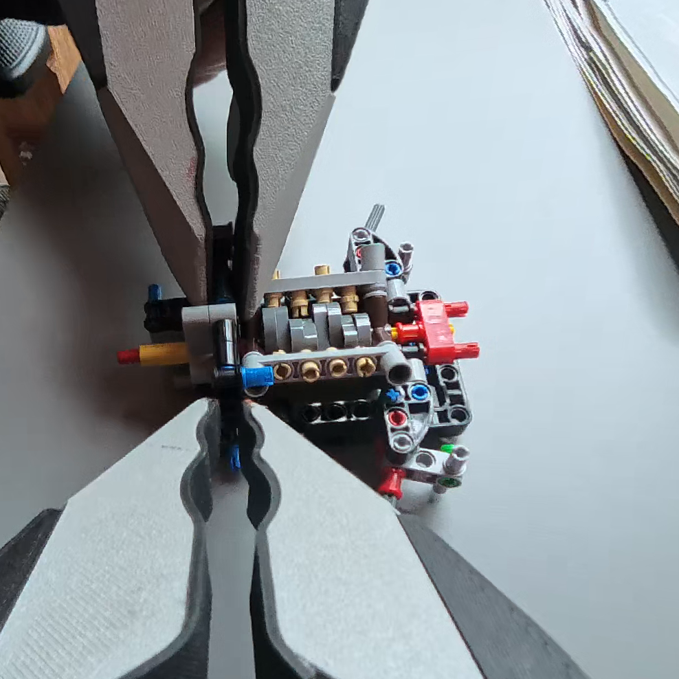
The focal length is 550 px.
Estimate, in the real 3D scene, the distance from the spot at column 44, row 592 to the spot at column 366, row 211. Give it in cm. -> 21.1cm
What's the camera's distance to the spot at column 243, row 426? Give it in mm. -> 123mm
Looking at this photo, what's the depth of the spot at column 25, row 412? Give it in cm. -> 17.6cm
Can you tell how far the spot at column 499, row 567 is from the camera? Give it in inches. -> 6.6in
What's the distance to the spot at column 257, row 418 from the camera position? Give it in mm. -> 122mm
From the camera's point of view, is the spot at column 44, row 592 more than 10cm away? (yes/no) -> No
